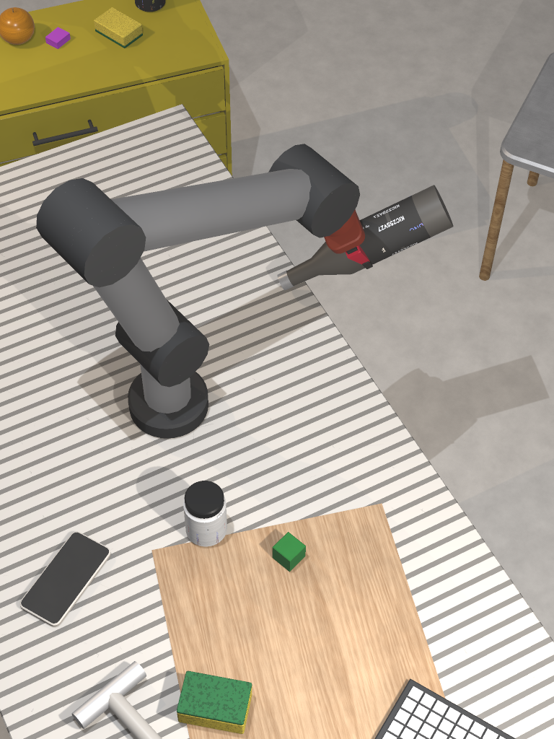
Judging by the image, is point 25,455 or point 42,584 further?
point 25,455

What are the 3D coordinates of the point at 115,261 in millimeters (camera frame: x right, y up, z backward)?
(-204, 136, -1650)

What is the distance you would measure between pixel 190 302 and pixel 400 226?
380mm

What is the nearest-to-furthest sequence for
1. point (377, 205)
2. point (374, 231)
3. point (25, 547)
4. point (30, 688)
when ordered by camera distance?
point (30, 688)
point (25, 547)
point (374, 231)
point (377, 205)

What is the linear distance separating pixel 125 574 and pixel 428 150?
212.3cm

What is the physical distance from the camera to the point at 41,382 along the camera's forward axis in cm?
211.3

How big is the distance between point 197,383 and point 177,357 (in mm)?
174

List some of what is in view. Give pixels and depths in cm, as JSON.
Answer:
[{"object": "hammer", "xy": [117, 703], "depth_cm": 176.8}, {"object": "block", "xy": [288, 551], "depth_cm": 189.6}]

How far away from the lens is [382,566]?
75.67 inches

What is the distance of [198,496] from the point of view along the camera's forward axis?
187.6 centimetres

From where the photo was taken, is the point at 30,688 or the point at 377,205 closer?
the point at 30,688

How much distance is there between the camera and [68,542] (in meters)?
1.933

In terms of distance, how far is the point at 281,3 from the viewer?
13.402ft

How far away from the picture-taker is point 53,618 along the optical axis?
1861mm

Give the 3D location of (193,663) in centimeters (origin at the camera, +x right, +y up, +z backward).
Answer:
(-11.7, -41.3, -183.1)

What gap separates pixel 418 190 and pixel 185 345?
1.857m

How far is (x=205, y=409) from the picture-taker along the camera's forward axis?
2.056 meters

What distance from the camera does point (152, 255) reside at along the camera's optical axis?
7.462 ft
